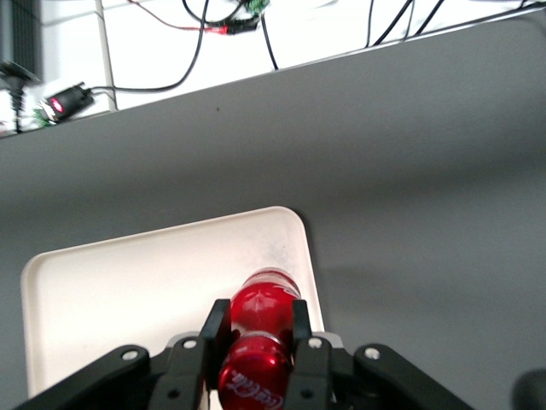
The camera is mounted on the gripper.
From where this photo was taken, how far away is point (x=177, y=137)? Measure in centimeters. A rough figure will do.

43 cm

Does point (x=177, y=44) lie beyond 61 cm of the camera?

No

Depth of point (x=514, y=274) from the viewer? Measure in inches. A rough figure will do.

15 in

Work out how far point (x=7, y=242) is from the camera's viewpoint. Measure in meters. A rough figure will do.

0.43 m

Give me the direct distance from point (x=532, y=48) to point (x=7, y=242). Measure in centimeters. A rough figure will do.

72 cm

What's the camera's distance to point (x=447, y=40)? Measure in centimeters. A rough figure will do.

42 cm

